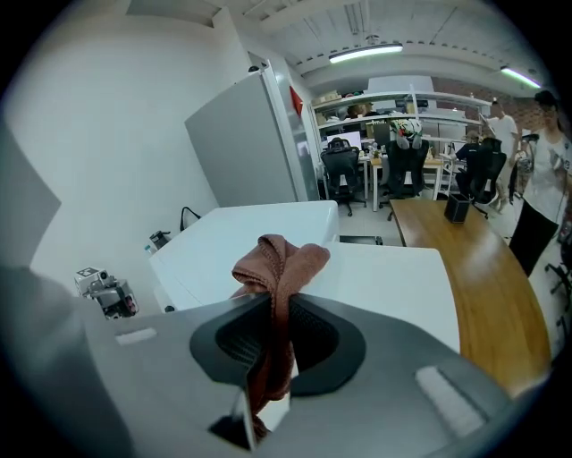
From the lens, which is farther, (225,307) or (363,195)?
(363,195)

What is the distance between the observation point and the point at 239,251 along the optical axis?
0.221 metres

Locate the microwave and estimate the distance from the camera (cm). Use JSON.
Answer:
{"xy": [242, 235], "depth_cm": 26.4}

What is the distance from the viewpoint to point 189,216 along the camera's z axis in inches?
29.73

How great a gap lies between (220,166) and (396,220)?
3.217 feet

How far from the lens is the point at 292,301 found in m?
0.093

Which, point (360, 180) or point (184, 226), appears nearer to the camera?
point (184, 226)

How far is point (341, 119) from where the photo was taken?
2304 millimetres

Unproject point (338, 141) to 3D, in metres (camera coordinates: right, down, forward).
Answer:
(0.788, -1.240, 1.697)

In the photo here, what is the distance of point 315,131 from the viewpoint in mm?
2412

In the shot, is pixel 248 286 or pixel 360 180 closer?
pixel 248 286

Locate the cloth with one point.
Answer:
(279, 260)

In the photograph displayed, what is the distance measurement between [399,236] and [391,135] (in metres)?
1.248

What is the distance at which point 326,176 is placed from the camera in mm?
2245

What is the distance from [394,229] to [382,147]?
143.5cm

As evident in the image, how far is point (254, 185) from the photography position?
0.669m

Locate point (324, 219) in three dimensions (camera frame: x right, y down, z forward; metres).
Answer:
(0.073, -0.013, 0.237)

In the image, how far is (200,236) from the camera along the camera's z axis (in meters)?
0.322

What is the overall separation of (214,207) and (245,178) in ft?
1.327
